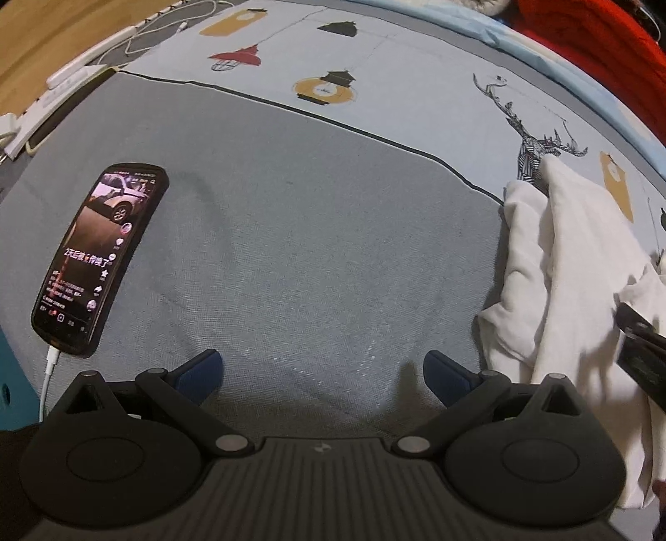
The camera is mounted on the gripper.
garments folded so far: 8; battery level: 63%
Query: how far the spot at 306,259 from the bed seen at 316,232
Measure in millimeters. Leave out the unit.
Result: 21
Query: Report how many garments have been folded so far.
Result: 8 garments
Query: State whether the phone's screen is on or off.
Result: Switched on
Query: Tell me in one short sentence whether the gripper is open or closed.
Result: The gripper is open.
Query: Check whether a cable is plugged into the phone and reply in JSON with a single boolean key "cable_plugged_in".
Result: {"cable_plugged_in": true}
